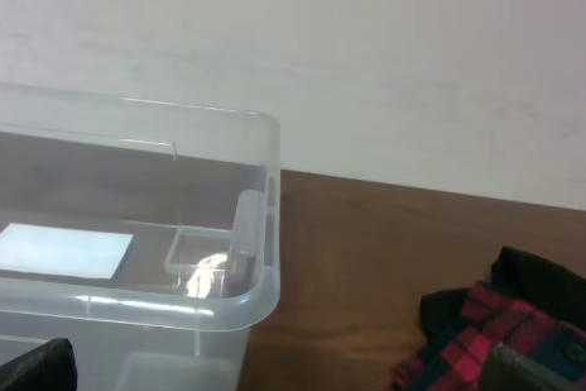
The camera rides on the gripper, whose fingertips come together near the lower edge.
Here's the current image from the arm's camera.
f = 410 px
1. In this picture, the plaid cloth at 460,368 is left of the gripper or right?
right
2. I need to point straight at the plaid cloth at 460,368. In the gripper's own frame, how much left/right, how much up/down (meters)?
right by 0.114; down by 0.116
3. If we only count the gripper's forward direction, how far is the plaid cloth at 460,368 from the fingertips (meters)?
0.124
